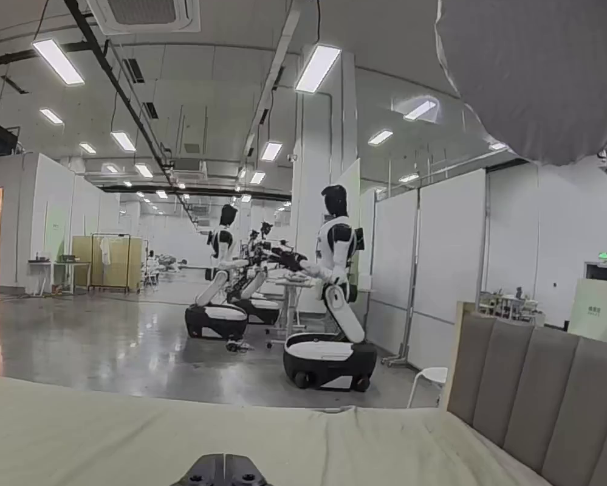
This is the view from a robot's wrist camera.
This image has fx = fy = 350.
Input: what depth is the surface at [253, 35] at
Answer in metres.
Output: 5.592 m.
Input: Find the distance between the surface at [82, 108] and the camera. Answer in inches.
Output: 269.4 in.
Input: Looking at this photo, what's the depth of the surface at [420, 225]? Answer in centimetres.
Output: 337.6 cm.
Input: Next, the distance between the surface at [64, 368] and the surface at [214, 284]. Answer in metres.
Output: 1.910 m.
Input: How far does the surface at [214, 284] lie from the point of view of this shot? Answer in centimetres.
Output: 376.1 cm.
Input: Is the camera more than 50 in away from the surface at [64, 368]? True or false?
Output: True.
